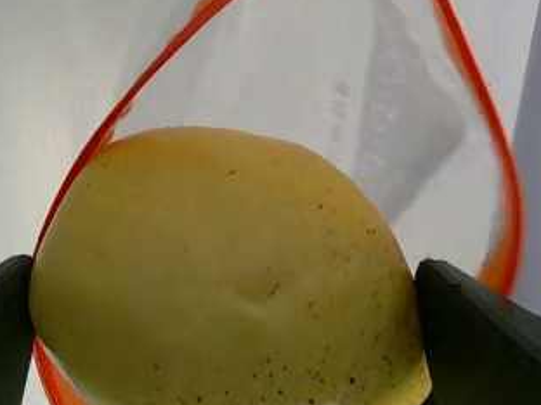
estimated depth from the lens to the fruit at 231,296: 0.122 m
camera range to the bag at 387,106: 0.542 m
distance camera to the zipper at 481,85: 0.629 m
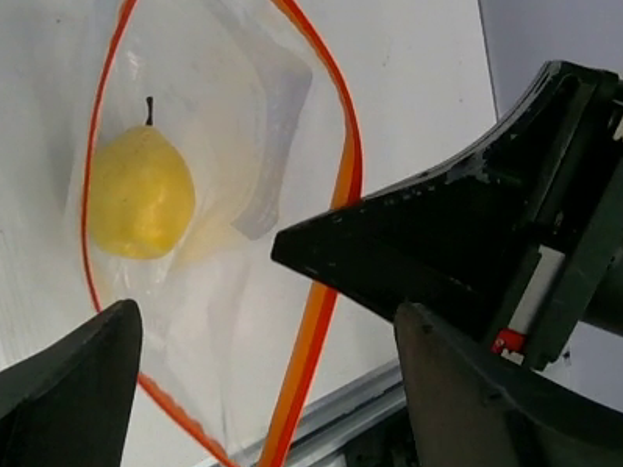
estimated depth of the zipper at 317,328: 0.245 m
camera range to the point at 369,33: 0.609 m
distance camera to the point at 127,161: 0.407 m
